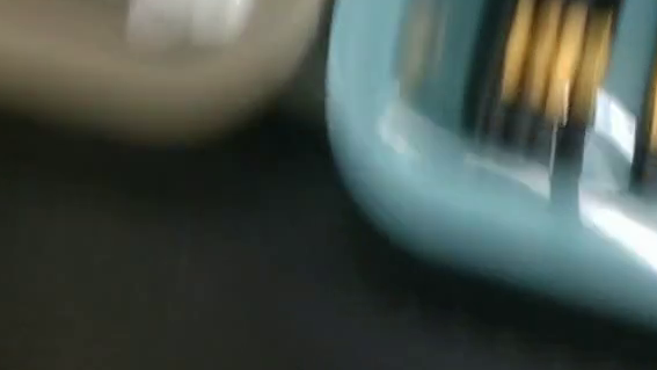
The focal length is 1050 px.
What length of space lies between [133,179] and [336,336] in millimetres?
75

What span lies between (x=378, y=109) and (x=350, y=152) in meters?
0.011

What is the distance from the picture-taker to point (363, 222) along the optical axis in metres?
0.309

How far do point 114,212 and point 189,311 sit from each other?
1.44 inches

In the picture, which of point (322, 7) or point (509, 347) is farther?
point (509, 347)

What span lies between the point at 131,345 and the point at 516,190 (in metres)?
0.141

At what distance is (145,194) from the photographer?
12.44 inches

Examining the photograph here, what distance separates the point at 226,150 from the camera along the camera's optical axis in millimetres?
314

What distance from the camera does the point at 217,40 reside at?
0.231 meters

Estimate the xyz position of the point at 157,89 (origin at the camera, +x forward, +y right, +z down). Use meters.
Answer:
(0.229, -0.036, -0.020)

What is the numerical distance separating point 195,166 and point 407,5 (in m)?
0.107

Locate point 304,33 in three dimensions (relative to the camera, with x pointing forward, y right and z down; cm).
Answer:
(23.1, -0.5, -3.3)

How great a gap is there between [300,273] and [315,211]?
1.8cm

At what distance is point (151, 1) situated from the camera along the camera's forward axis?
28.7 centimetres

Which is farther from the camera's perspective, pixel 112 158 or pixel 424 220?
pixel 112 158

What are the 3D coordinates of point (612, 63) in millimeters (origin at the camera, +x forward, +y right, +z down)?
(298, 82, -35)

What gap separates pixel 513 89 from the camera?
0.299m

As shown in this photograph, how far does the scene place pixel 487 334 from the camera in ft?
0.988

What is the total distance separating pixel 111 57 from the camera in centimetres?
23.0

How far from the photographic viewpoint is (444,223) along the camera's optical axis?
220mm
